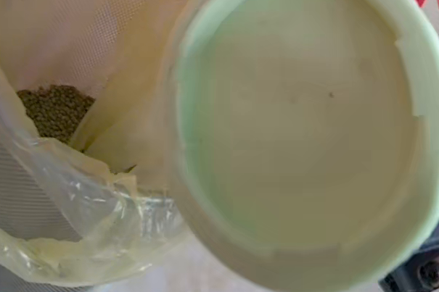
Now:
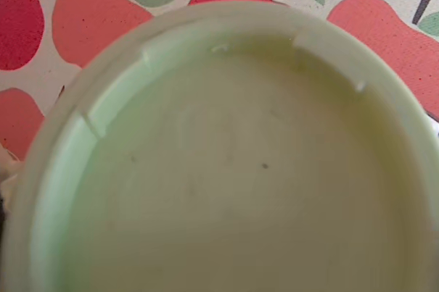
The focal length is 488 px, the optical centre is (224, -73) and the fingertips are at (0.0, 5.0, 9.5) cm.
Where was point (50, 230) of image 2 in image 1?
[198, 37]
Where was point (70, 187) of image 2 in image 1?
[220, 17]
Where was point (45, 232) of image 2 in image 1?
[194, 37]
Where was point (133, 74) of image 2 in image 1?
out of view
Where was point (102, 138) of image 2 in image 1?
out of view
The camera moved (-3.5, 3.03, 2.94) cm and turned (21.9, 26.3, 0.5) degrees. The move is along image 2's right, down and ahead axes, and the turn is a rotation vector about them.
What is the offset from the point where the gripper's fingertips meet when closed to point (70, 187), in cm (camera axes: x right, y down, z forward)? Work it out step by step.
Match in image 1: (220, 17)
Lens distortion: small
Without the rotation = (220, 17) rotated by (-21.9, -26.3, -0.5) degrees = (-47, 270)
Parallax in x = -47 - 70 = -117 px
Pixels from centre = -47 - 224 = -271 px
Depth = (focal length * move right - pixels from centre * move ahead) / parallax = (488 * (-3.5) - (-271) * 2.94) / (-117) = (-1708 - (-796.74)) / (-117) = -911.26 / (-117) = 7.8 cm
Right of the camera: about -2.5 cm
Down from the camera: about 3.9 cm
Offset = (right, down, depth) - fingertips = (-2.5, 3.9, 7.8) - (0.0, 5.0, 9.5) = (-2.5, -1.1, -1.7) cm
Is that point where the fingertips would close? no
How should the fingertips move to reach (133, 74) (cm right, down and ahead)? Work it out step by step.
Match in image 1: out of view, so can't triangulate
Estimated depth: about 9.4 cm
Right of the camera = (x - centre x) * depth / focal length = (133 - 224) * 9.4 / 488 = -1.8 cm
Down from the camera = (y - centre y) * depth / focal length = (74 - (-73)) * 9.4 / 488 = 2.8 cm
Offset = (right, down, depth) - fingertips = (-1.8, 2.8, 9.4) - (0.0, 5.0, 9.5) = (-1.8, -2.2, -0.1) cm
Is that point where the fingertips would close? no
